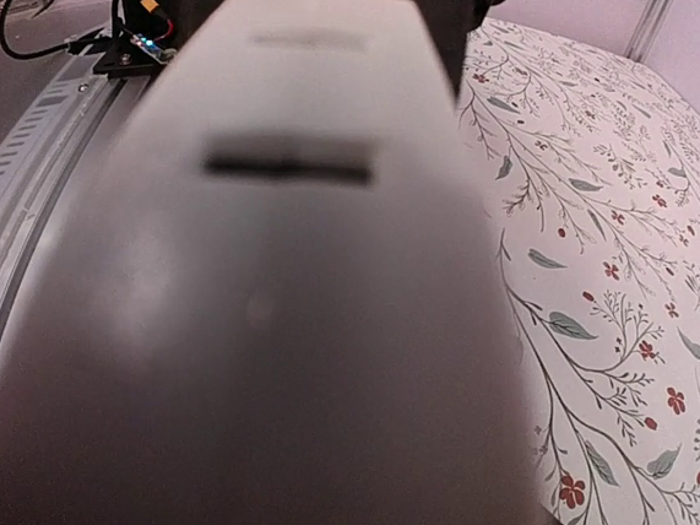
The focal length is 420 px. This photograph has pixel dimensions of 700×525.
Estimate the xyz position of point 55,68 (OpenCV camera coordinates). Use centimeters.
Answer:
(-29.4, -19.5, 31.6)

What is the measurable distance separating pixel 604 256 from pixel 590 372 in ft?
0.300

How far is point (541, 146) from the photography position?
31.1 centimetres

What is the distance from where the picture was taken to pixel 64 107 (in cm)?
27.3

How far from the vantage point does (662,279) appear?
0.780 feet

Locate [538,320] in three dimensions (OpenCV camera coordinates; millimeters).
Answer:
(99, 30, 204)

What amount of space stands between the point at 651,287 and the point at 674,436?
10.4 centimetres

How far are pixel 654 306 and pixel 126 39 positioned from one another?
1.635 feet

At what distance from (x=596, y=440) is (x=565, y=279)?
0.320 feet

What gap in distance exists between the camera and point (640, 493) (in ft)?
0.482

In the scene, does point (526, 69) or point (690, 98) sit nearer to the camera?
point (526, 69)

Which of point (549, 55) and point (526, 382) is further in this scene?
point (549, 55)

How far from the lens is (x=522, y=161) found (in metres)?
0.292

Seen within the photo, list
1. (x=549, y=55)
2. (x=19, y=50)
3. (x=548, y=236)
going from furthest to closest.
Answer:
(x=549, y=55) → (x=19, y=50) → (x=548, y=236)

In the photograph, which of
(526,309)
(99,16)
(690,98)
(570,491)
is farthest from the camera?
(690,98)

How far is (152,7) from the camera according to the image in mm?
316

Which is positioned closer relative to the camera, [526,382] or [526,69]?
[526,382]

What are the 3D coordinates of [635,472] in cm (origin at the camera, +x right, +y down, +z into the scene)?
(14.0, 10.3, 15.4)

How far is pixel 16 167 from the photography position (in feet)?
0.742

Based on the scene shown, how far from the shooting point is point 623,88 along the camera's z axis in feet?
1.505

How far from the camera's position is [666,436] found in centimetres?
16.6

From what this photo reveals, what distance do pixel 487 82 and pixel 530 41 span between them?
219 mm

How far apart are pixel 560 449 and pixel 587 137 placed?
0.298 metres
